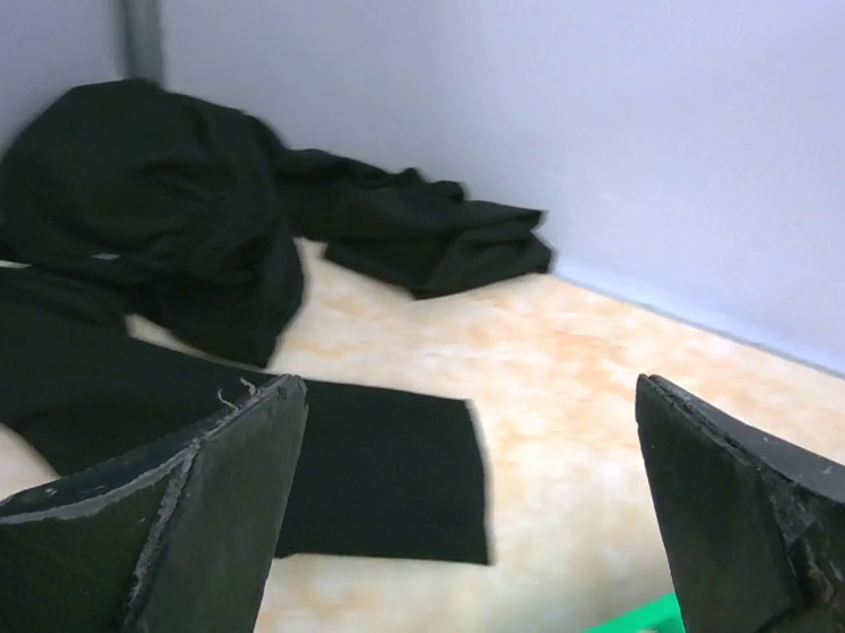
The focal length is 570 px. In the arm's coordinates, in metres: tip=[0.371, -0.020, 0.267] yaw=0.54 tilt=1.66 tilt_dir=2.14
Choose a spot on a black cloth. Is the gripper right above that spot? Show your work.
Black cloth: at (151, 212)
Where the gripper would land: below the image
Gap right in the image ≈ -0.182 m
Gap up in the image ≈ 0.251 m
Image right, in the arm's axes = (cos(yaw), sin(yaw)) = (cos(0.54), sin(0.54)) = (0.858, 0.514)
Image up, in the arm's axes = (-sin(yaw), cos(yaw)) = (-0.514, 0.858)
Move = gap right × image right + gap up × image up = -0.182 × (0.858, 0.514) + 0.251 × (-0.514, 0.858) = (-0.285, 0.122) m
New position = tip + move = (0.371, -0.020) + (-0.285, 0.122) = (0.086, 0.102) m
Length of the move = √((-0.285)² + 0.122²) = 0.310 m
Lined up (within 0.02 m)? 0.310 ≥ 0.02, so no
